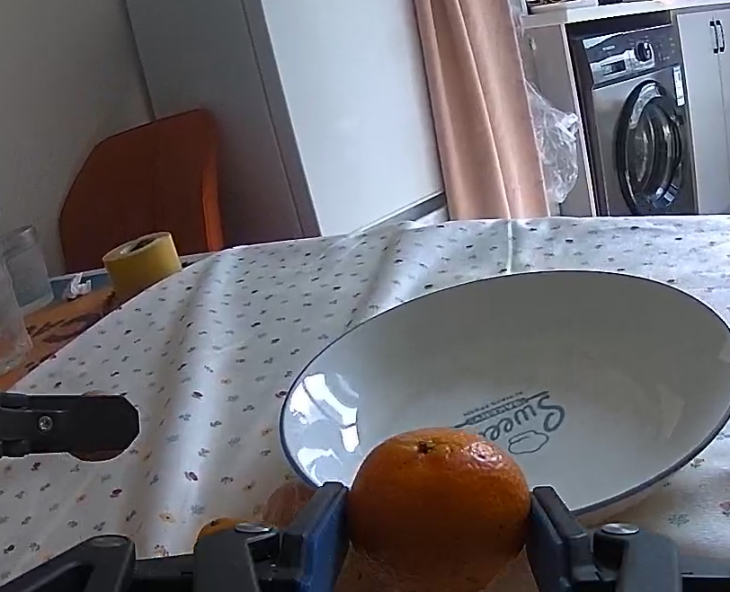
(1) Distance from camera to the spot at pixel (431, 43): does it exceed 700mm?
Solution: yes
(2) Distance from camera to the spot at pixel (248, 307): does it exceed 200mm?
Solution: yes
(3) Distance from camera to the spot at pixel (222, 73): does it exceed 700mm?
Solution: yes
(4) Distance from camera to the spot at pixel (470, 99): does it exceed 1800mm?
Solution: no
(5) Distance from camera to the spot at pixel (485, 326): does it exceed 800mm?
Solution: no
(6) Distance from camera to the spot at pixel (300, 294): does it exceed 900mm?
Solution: no
